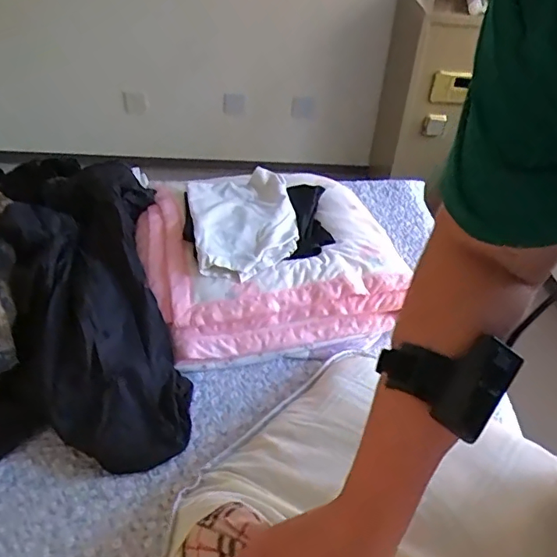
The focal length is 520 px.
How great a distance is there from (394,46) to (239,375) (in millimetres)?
1588

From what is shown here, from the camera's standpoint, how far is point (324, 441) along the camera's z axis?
657 mm

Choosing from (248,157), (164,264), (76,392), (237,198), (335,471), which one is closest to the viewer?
(335,471)

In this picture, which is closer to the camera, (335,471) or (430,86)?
(335,471)

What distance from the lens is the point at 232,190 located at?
109.0cm

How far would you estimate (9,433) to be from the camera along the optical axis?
29.35 inches

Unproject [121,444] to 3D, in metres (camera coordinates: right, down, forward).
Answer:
(-0.211, 0.222, 0.694)

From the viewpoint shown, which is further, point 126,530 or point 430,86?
point 430,86

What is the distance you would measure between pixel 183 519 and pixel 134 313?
0.355 m

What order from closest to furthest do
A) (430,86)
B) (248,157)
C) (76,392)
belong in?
(76,392), (430,86), (248,157)

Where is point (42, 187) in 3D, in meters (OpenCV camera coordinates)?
(-0.525, -0.202, 1.152)

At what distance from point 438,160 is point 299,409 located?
55.22 inches

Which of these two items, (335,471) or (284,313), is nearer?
(335,471)

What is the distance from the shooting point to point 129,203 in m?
1.035

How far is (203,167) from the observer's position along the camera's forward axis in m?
2.470

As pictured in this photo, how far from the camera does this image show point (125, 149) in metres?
2.621

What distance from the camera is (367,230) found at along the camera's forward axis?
3.275 ft

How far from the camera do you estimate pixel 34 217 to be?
88.2cm

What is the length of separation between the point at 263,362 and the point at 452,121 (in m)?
1.361

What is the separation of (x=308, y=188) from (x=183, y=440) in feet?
1.945

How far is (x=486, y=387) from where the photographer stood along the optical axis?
34.1 cm

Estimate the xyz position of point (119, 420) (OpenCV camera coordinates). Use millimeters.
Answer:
(-217, 193, 707)

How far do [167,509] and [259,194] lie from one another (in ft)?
2.121
